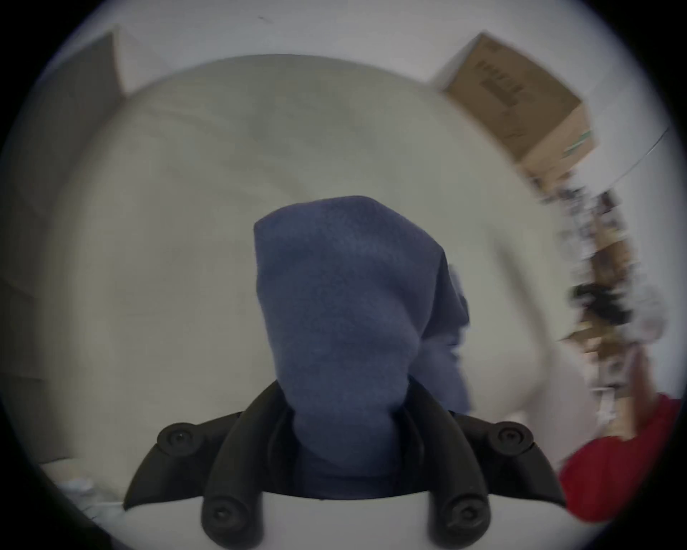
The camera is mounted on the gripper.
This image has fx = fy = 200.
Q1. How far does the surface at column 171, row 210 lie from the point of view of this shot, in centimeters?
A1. Approximately 18 cm

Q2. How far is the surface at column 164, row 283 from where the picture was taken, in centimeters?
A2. Approximately 16 cm

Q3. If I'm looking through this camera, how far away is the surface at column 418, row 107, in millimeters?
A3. Approximately 442 mm

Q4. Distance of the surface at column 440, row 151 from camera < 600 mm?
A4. Yep

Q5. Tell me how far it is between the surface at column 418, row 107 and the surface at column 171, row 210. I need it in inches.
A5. Approximately 26 in

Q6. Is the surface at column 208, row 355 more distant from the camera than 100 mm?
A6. Yep

